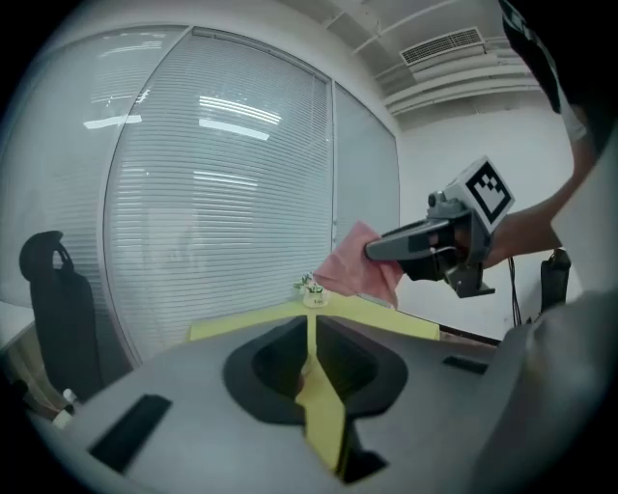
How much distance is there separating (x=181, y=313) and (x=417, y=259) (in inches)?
29.30

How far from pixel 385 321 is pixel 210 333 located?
26.38 inches

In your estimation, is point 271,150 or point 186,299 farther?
point 271,150

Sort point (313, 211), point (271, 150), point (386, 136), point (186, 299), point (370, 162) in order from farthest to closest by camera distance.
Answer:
point (386, 136), point (370, 162), point (313, 211), point (271, 150), point (186, 299)

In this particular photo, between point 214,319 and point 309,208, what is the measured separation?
2.242 feet

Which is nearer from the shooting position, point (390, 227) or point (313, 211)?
point (313, 211)

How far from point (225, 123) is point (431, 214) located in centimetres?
77.2

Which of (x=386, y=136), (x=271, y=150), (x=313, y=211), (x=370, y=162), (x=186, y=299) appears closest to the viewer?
(x=186, y=299)

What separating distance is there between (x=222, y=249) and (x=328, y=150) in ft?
2.66

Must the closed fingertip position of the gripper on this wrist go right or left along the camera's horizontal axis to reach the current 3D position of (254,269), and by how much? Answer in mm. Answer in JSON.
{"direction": "left", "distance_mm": 251}

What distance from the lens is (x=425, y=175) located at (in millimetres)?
1227

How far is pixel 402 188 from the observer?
4.645 feet

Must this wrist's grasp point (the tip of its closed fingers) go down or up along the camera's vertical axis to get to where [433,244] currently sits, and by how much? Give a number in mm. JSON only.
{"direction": "up", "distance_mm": 55}

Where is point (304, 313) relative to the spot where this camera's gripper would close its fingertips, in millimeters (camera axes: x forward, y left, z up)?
(500, 31, -242)

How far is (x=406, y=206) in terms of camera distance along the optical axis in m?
1.40

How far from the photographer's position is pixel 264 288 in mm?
644

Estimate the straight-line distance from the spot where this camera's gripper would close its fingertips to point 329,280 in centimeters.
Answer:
7.5

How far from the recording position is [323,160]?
30.76 inches

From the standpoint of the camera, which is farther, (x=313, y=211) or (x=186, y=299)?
(x=313, y=211)

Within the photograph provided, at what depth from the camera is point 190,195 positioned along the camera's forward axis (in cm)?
43.5

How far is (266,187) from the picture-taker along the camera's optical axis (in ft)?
2.00

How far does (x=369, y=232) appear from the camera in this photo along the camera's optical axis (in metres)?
0.18

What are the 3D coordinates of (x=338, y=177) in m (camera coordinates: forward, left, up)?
(0.845, -0.177, 0.431)

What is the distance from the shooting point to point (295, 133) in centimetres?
66.2

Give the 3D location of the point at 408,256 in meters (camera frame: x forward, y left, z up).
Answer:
(0.143, -0.109, -0.011)

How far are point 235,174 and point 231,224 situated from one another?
209mm

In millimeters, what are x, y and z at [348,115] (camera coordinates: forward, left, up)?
(878, -293, 1011)
